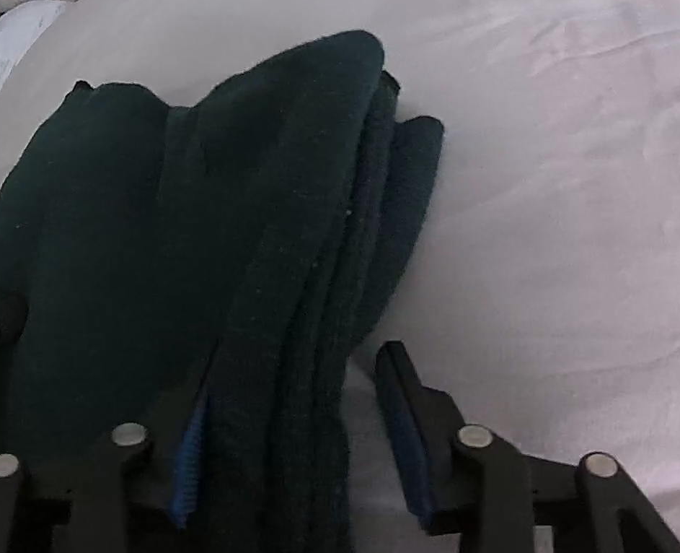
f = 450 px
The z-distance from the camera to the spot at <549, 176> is 5.1in.
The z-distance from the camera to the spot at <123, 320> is 5.5in.
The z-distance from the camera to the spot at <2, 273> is 6.1in.
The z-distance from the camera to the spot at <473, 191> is 5.5in.
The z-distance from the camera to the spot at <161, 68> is 11.7in.
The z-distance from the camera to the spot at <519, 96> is 5.9in.
